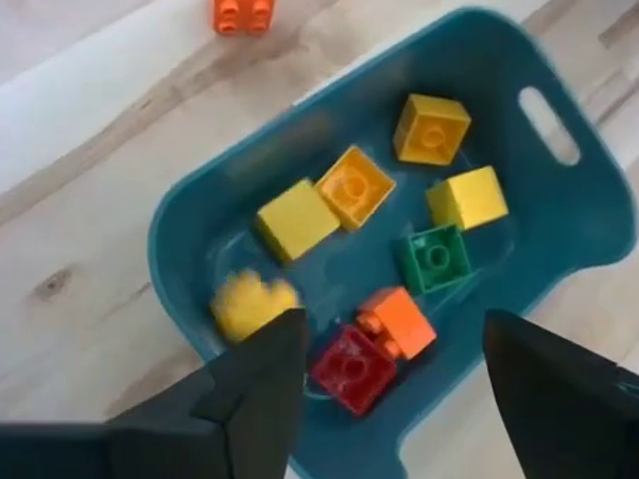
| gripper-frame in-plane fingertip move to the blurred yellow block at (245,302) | Left 2.3 inches and down 1.5 inches |
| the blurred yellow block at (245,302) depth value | 8.0 inches |
